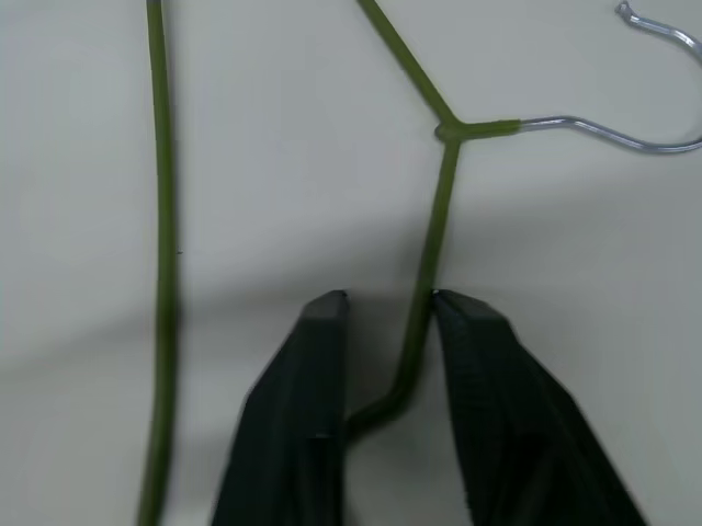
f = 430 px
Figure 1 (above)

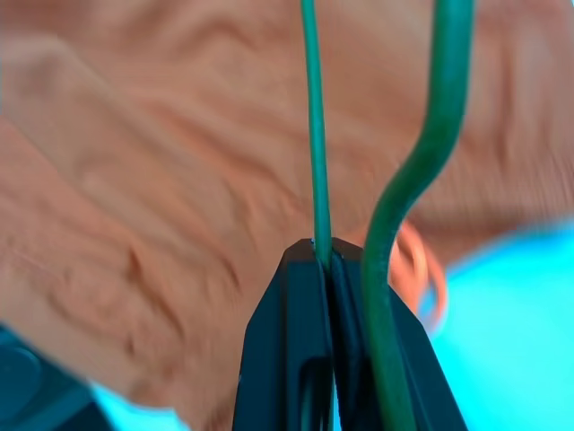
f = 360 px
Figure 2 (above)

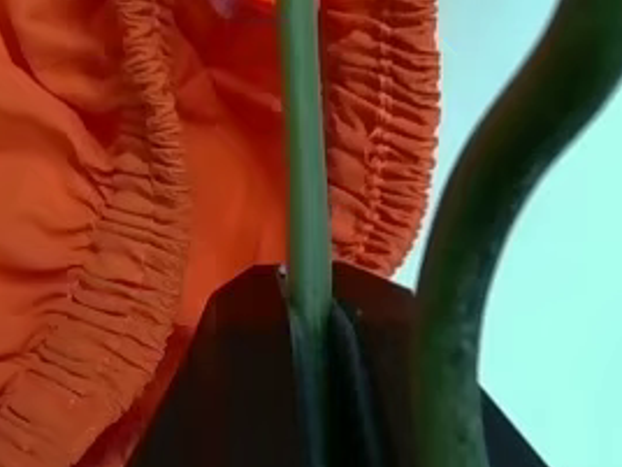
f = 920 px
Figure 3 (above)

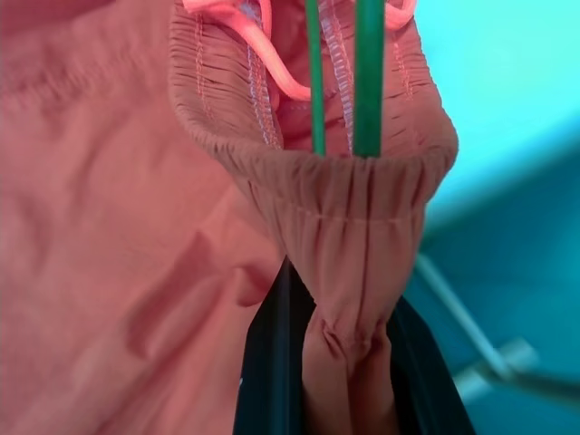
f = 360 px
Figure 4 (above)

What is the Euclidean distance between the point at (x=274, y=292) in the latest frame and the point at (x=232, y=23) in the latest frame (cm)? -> approximately 7.8 centimeters
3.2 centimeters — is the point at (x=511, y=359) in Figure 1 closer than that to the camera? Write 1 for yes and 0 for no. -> 0
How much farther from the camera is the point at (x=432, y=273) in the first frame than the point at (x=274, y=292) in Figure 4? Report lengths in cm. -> 3.2 centimeters
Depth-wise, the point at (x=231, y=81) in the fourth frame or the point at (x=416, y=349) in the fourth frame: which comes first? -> the point at (x=416, y=349) in the fourth frame
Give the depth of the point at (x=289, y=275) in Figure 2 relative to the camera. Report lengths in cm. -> approximately 7.2 centimeters
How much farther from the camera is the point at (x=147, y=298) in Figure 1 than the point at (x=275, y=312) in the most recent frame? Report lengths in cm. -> 3.8 centimeters
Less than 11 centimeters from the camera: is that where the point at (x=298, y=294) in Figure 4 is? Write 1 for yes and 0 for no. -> 1
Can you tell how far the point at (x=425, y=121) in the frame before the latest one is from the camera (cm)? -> approximately 11.2 centimeters
